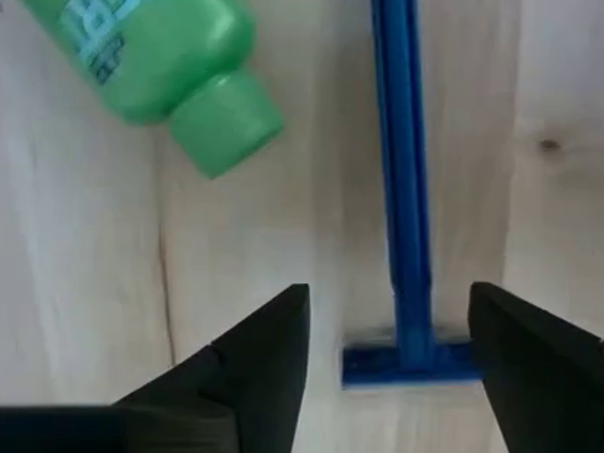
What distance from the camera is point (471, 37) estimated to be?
0.110m

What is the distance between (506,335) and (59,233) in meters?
0.120

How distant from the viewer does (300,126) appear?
0.121m

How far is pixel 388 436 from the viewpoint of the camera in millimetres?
139

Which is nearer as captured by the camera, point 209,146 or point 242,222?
point 209,146

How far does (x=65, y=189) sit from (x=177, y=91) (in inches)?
2.14

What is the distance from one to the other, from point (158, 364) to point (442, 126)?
105mm

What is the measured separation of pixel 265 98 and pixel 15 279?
0.093 m

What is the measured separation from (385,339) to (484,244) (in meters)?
0.038

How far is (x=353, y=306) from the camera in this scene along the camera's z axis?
131 mm

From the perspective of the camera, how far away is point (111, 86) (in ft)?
0.337

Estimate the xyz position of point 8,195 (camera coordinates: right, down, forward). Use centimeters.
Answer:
(-8.0, -0.9, 13.9)

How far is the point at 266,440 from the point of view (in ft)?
0.238

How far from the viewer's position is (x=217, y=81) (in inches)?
4.01

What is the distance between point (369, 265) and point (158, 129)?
0.065m

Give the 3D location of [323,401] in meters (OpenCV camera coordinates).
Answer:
(0.007, 0.051, 0.140)

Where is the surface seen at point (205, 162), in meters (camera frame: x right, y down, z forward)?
(-0.021, -0.014, 0.109)

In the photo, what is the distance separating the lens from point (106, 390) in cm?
15.0

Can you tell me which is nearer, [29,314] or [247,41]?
[247,41]

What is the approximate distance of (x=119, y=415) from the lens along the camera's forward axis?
3.6cm

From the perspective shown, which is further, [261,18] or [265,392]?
[261,18]

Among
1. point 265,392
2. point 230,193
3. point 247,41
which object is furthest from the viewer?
point 230,193

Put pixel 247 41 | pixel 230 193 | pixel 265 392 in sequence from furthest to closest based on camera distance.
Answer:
pixel 230 193
pixel 247 41
pixel 265 392
